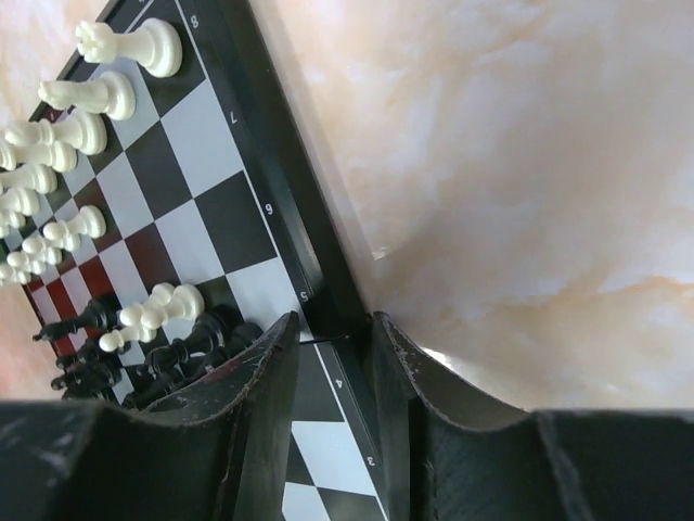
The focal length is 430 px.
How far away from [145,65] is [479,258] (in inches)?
5.38

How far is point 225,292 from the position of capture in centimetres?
17.8

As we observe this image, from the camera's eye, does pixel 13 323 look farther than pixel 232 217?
Yes

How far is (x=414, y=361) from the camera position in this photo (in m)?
0.098

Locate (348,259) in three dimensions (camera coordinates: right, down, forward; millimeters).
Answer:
(1, -1, 151)

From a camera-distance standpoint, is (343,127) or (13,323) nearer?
(343,127)

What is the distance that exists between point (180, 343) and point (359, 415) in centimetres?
8.4

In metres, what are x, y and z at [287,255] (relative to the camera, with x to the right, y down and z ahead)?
(-0.021, -0.003, 0.151)

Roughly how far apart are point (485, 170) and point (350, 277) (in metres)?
0.058

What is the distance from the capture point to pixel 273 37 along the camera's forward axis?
0.139 metres

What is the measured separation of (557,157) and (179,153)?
0.137 meters

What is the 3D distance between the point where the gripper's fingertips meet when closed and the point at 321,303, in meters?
0.008

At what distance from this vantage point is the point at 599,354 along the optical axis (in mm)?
113

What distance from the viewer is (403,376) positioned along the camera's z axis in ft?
0.297

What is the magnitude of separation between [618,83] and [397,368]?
0.080m

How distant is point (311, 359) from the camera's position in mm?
160

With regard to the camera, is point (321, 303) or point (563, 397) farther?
point (321, 303)

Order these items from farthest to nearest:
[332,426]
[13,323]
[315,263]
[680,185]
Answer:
[13,323] → [332,426] → [315,263] → [680,185]

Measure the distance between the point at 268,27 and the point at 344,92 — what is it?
3.6 centimetres

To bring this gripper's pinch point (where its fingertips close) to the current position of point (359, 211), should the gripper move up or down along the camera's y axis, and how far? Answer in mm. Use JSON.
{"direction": "up", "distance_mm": 38}

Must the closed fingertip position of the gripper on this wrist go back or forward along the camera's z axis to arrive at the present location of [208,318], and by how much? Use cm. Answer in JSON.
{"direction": "forward", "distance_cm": 3.1}

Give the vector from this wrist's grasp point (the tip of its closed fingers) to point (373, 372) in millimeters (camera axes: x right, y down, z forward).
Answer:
(13, 18, 0)

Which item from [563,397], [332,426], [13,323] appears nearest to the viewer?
[563,397]

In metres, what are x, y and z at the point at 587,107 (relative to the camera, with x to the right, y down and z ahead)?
(0.056, -0.036, 0.098)

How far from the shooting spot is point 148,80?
16.7 cm

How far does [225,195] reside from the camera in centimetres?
16.0

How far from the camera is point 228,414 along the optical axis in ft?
0.215
